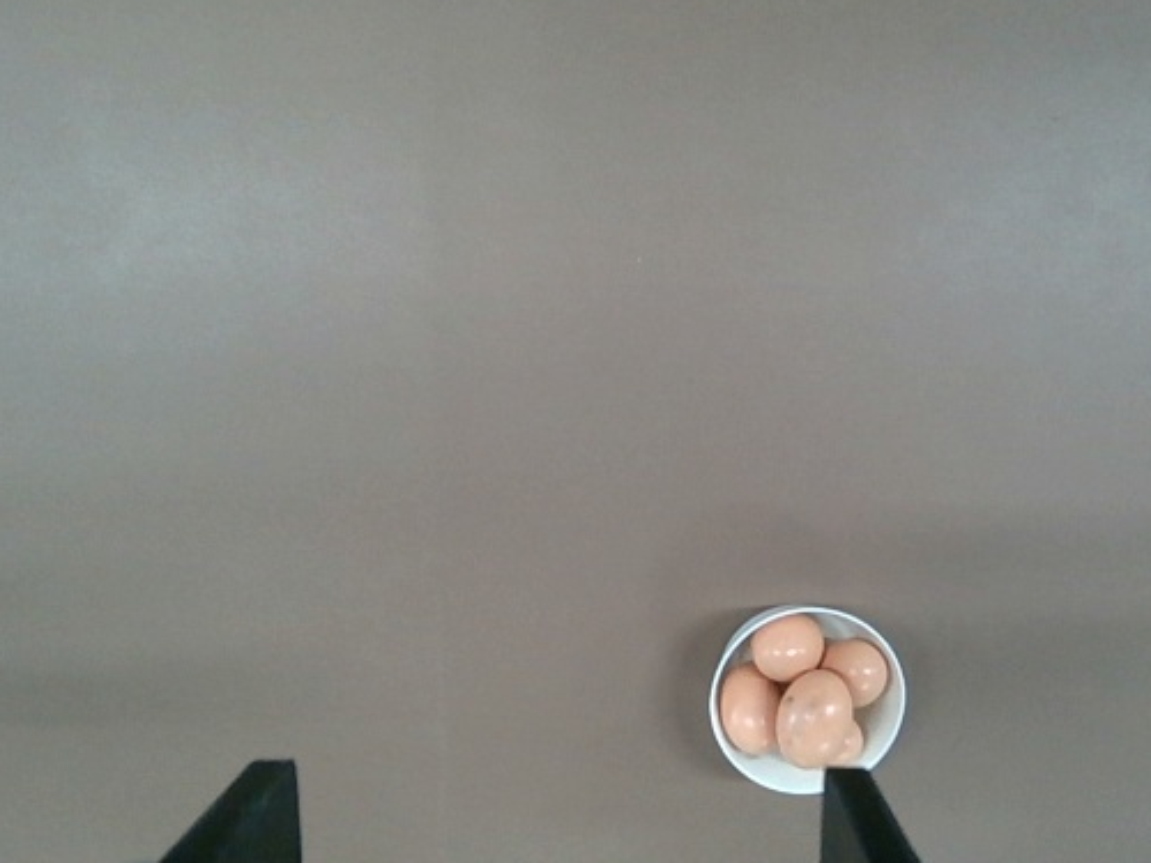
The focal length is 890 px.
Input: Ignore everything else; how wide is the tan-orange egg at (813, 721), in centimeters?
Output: roughly 4.3 cm
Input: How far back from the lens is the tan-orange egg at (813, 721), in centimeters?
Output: roughly 51.0 cm
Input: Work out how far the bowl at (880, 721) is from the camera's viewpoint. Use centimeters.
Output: roughly 55.1 cm
